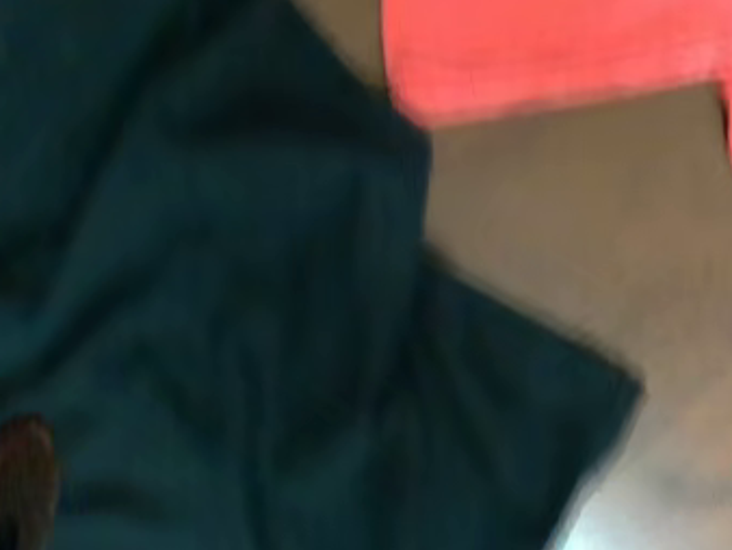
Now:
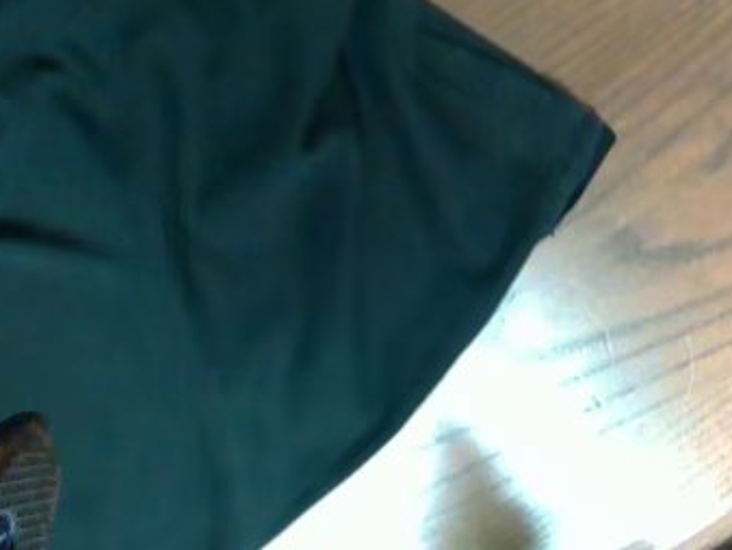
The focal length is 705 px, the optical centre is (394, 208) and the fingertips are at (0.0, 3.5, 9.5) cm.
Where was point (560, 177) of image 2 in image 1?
[599, 427]
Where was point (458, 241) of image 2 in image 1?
[510, 489]
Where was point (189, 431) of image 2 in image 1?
out of view
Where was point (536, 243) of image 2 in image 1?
[581, 488]
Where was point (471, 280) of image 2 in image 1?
[524, 524]
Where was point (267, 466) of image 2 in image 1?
out of view
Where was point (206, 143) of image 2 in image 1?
[283, 417]
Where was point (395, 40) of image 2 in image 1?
[446, 324]
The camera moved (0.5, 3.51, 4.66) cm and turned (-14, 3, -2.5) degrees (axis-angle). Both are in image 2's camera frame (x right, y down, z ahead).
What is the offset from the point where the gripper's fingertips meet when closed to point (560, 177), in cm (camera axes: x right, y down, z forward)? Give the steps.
In image 1: (599, 427)
Lens distortion: small
Without the rotation = (599, 427) rotated by (14, -3, 2.5) degrees = (546, 254)
Parallax in y = 254 - 177 = 77 px
Pixels from centre = 254 - 208 = 46 px
Depth = (focal length * move down - pixels from centre * move ahead) / parallax = (705 * 3.51 - 46 * 4.66) / 77 = (2474.55 - 214.36) / 77 = 2260.19 / 77 = 29.4 cm
Right of the camera = (x - centre x) * depth / focal length = (560 - 394) * 29.4 / 705 = 6.9 cm
Down from the camera = (y - centre y) * depth / focal length = (177 - 208) * 29.4 / 705 = -1.3 cm
From the fingertips = (right, down, depth) - fingertips = (6.9, -1.3, 29.4) - (0.0, 3.5, 9.5) = (6.9, -4.8, 19.9) cm
Is that point where the fingertips would close? no
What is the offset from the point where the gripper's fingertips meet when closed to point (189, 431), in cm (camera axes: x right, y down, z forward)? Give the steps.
In image 1: out of view, so can't triangulate
Estimated depth ≈ 30.2 cm
Right of the camera = (x - centre x) * depth / focal length = (189 - 394) * 30.2 / 705 = -8.8 cm
Down from the camera = (y - centre y) * depth / focal length = (431 - 208) * 30.2 / 705 = 9.6 cm
From the fingertips = (right, down, depth) - fingertips = (-8.8, 9.6, 30.2) - (0.0, 3.5, 9.5) = (-8.8, 6.1, 20.7) cm
Is that point where the fingertips would close? no
